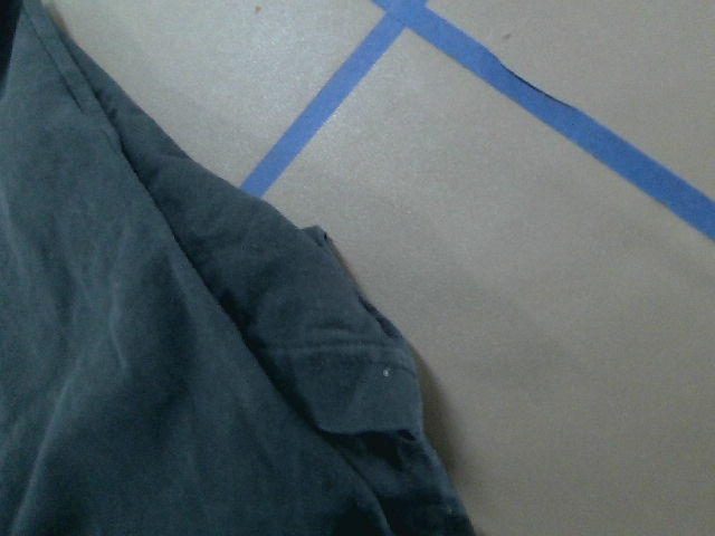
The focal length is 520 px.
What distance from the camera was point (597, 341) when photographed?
0.157 metres

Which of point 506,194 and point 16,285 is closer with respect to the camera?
point 506,194

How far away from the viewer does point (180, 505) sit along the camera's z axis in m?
0.159

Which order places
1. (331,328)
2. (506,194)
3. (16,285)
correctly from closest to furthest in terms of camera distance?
(331,328) < (506,194) < (16,285)

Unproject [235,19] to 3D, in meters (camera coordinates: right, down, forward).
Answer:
(-0.051, -0.102, 0.212)

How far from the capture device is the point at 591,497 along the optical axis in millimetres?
151

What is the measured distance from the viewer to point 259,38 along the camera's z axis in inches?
8.17

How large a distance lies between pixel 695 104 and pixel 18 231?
238 mm

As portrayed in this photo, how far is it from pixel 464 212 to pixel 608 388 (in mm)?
70

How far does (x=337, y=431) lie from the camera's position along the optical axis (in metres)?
0.146

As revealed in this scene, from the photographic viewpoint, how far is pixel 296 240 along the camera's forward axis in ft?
0.532

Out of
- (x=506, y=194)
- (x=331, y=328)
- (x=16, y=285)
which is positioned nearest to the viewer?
(x=331, y=328)

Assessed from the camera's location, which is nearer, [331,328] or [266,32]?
[331,328]

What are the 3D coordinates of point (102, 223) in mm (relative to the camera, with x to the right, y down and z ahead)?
(-91, -15, 183)

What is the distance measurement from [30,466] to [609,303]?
0.211 metres

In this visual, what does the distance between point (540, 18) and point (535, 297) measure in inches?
3.82

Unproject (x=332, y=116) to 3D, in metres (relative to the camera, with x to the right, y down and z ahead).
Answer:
(-0.010, -0.056, 0.193)

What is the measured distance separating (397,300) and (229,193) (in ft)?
0.221

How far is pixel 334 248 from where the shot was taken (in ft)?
0.606

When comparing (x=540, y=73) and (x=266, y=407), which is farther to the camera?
(x=540, y=73)

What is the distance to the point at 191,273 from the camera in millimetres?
167

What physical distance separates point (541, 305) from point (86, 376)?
15.2 cm

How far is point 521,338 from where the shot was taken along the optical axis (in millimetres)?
163
